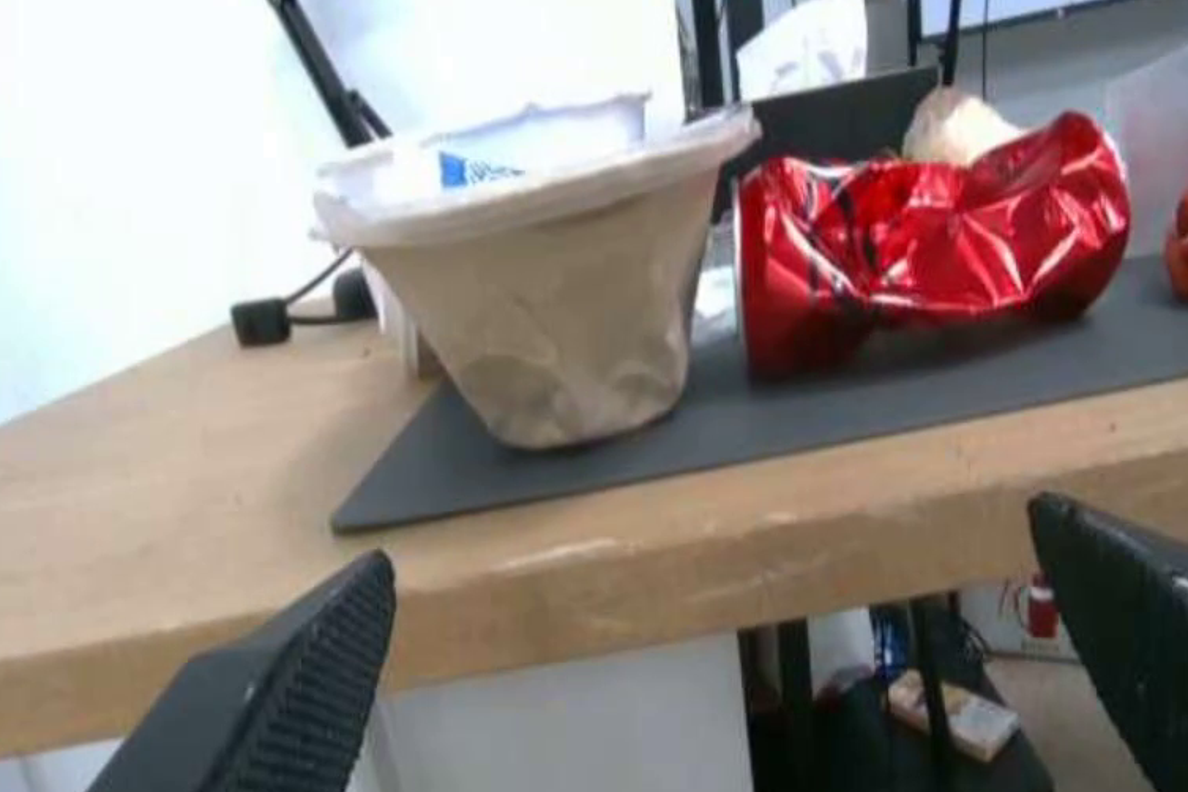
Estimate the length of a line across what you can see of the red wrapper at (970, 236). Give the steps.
Actual span ≈ 12.3 cm
Endpoints: (741, 273), (1129, 212)
Span in the image = √((1129 − 741)² + (273 − 212)²) = 393 px
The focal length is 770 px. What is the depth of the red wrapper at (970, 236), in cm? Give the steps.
Depth = focal length × actual span / span in the image = 770 × 12.3 / 393 = 24.1 cm
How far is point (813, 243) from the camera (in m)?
0.244
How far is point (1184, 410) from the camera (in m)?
0.188
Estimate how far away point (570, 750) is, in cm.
96.1
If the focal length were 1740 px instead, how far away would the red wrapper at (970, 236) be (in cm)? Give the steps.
Depth = focal length × actual span / span in the image = 1740 × 12.3 / 393 = 54.5 cm
